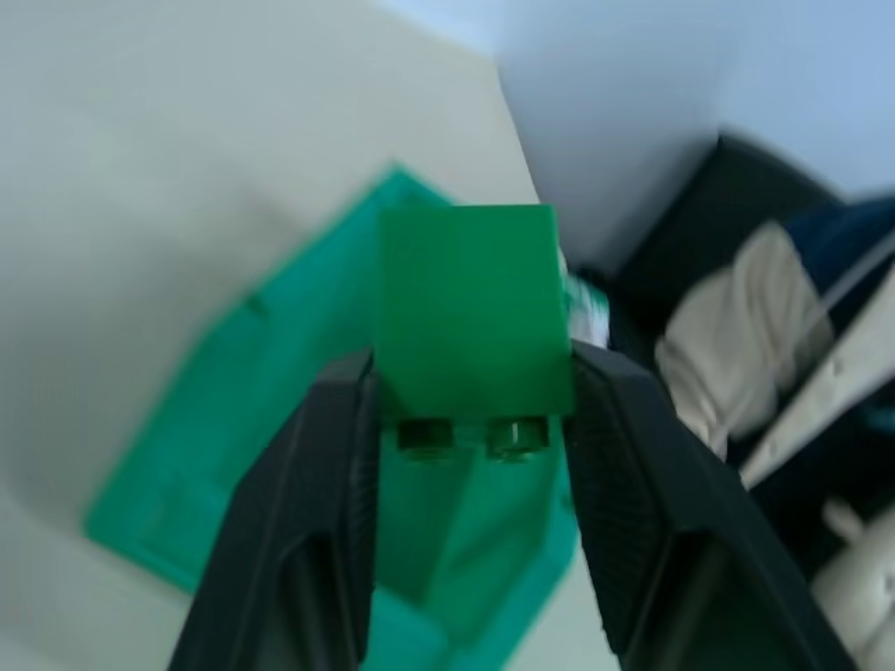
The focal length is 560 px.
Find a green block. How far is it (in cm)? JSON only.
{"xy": [473, 312], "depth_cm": 9.1}
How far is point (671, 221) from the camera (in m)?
0.85
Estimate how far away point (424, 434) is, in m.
0.09
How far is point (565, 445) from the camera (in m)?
0.09
